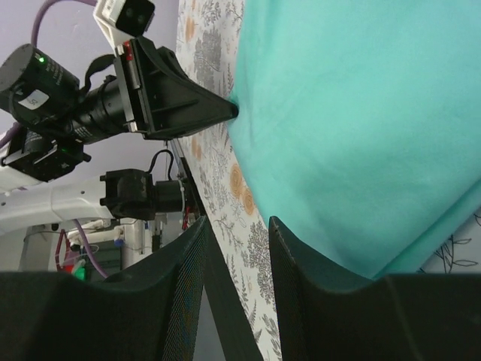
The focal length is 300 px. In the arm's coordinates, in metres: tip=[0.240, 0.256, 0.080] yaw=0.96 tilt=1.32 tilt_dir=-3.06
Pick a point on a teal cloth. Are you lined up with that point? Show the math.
Teal cloth: pixel (355, 133)
Where the gripper would land if lowered vertically: (310, 217)
Error right in the picture ~ 0.035 m
Error up in the picture ~ 0.042 m
Picture right, in the arm's axes = (cos(yaw), sin(yaw)) = (cos(0.96), sin(0.96)) = (0.574, 0.819)
Picture up, in the arm's axes = (-sin(yaw), cos(yaw)) = (-0.819, 0.574)
Move = error right * picture right + error up * picture up = 0.035 * (0.574, 0.819) + 0.042 * (-0.819, 0.574) = (-0.014, 0.053) m
Goal = tip + move = (0.240, 0.256) + (-0.014, 0.053) = (0.226, 0.309) m
Distance to move = sqrt((-0.014)**2 + 0.053**2) = 0.055 m
Lined up (within 0.02 m)? 0.055 >= 0.02, so no
